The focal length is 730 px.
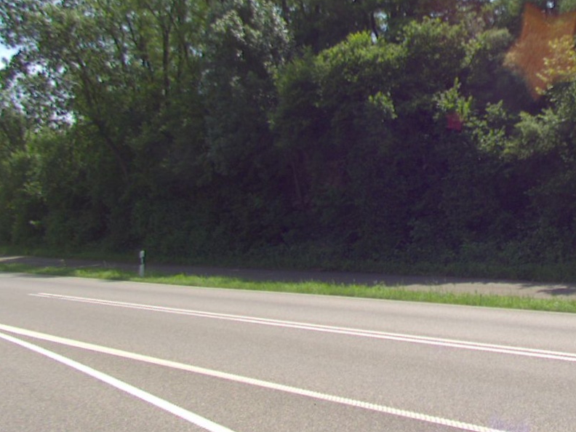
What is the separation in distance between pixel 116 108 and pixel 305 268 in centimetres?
2123

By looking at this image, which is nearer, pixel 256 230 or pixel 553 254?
pixel 553 254

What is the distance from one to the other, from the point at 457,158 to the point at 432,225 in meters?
2.71

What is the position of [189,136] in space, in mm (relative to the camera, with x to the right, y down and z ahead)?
(-4644, -3794, 37576)

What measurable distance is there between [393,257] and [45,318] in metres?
14.6

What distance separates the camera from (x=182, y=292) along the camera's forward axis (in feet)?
70.0

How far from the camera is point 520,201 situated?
25528 mm

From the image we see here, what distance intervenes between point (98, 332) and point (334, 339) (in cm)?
409

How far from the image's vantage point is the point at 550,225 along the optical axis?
72.8ft

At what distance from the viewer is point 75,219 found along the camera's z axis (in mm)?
56101

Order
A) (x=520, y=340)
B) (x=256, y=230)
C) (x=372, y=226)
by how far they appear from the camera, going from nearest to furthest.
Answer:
(x=520, y=340)
(x=372, y=226)
(x=256, y=230)

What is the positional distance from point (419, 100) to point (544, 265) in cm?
800

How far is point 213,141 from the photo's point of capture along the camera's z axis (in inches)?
1329

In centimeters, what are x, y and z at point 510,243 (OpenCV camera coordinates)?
(745, 90, 2358)

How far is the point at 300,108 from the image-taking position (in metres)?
28.7

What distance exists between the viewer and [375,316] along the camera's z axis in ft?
43.2

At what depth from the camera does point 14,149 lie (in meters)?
68.9

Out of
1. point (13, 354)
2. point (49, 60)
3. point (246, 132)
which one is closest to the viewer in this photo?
point (13, 354)

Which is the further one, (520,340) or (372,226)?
(372,226)

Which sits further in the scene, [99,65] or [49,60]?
[99,65]

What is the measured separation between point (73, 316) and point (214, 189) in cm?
2312

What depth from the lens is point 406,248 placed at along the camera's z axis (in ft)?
89.1

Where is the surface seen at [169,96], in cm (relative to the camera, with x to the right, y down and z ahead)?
(-796, -807, 5344)
